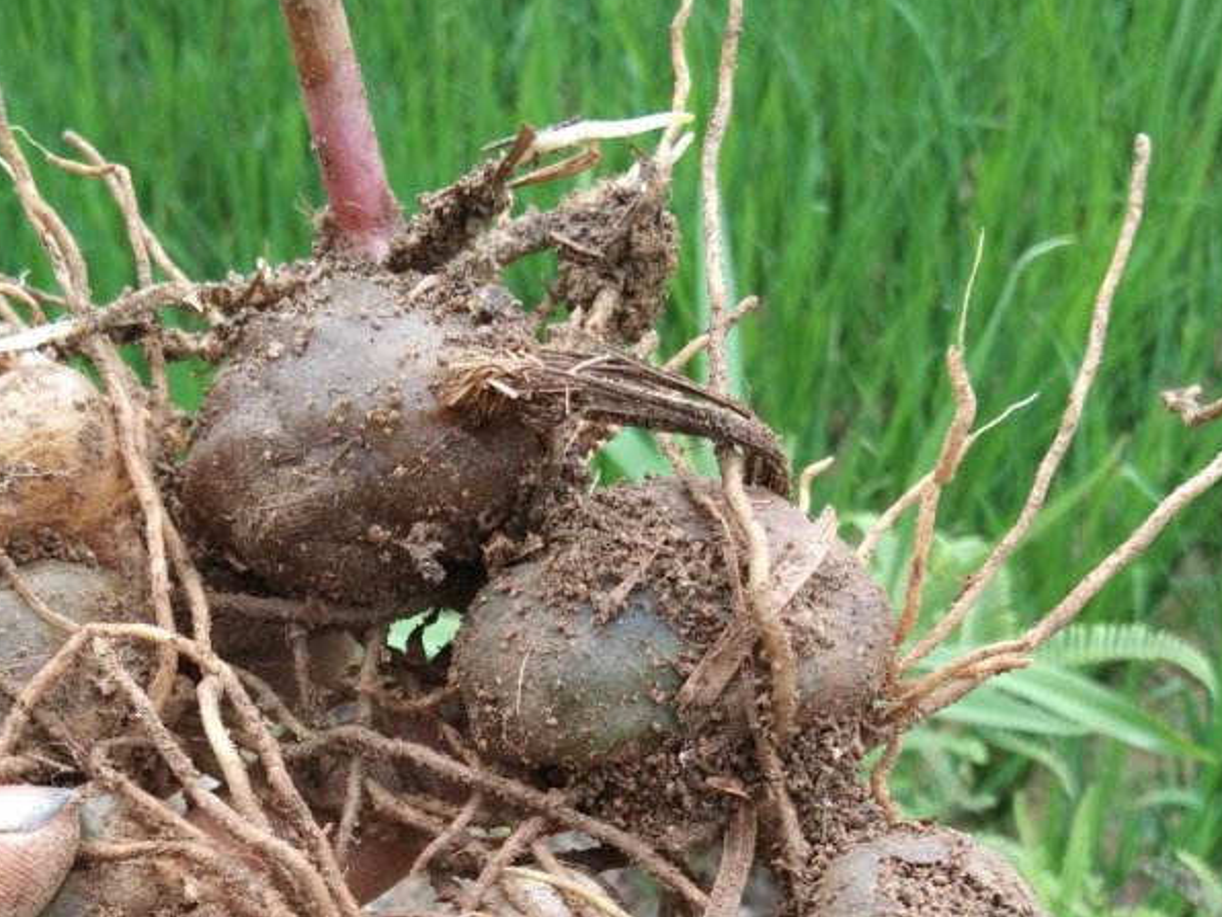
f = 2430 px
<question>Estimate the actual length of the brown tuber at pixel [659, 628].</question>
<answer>42 millimetres</answer>
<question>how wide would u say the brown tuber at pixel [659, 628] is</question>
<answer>25 millimetres</answer>
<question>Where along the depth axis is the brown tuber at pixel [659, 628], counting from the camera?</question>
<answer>240 millimetres</answer>
